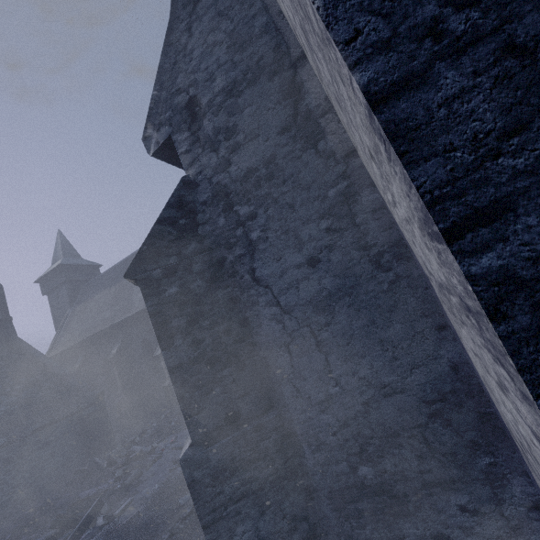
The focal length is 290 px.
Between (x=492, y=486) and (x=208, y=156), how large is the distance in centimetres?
534

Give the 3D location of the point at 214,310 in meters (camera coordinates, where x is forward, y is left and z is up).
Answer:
(4.27, 0.82, -0.58)

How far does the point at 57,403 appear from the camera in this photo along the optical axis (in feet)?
47.5

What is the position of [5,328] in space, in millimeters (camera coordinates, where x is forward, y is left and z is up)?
(18262, 16755, -3683)

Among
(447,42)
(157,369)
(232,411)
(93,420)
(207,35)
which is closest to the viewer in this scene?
(447,42)

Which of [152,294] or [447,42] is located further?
[152,294]

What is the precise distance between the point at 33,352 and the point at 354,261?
2135cm

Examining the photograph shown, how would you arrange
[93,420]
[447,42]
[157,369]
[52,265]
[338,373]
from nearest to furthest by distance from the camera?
[447,42]
[338,373]
[93,420]
[157,369]
[52,265]

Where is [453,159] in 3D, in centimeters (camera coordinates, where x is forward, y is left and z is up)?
(109, -68, 41)

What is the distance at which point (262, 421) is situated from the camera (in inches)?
160

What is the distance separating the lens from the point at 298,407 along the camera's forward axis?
4.02 m

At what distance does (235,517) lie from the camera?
3.74 meters

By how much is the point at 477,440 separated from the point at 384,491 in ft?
4.06

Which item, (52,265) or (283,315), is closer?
(283,315)

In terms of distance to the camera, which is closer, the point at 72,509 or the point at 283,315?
the point at 283,315

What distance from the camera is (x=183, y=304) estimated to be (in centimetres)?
421

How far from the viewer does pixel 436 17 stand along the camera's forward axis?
1102 mm

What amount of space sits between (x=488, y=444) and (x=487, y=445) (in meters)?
0.01

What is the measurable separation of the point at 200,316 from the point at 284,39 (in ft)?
13.3

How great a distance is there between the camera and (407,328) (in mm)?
3450

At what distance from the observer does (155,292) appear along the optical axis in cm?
418

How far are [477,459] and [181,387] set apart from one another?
3.48m

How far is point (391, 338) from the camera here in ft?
11.6
